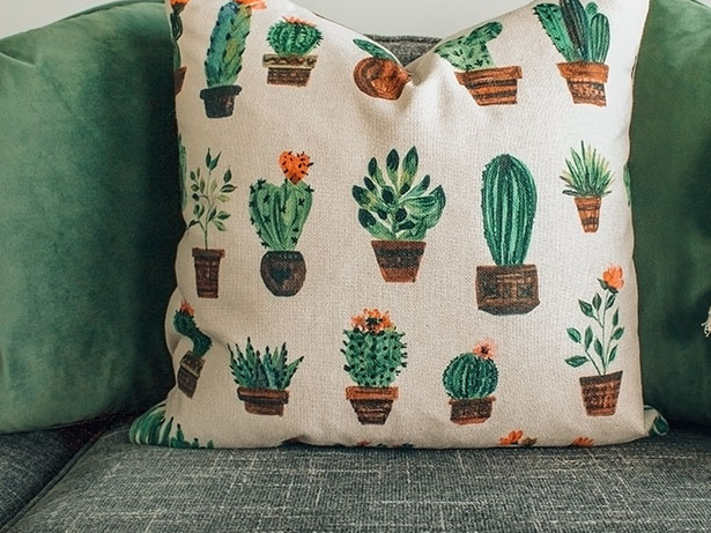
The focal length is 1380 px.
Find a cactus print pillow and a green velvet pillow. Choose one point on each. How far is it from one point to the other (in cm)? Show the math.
Cactus print pillow: at (401, 229), depth ≈ 125.4 cm
Green velvet pillow: at (696, 223), depth ≈ 134.2 cm
Gap in the image plane ≈ 28.4 cm
Depth gap = 134.2 − 125.4 = 8.8 cm
Total distance = √(gap in the image plane² + depth gap²) = √(28.4² + 8.8²) = 29.7 cm
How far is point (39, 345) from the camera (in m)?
1.33
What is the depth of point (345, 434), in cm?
126.9
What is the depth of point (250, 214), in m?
1.27
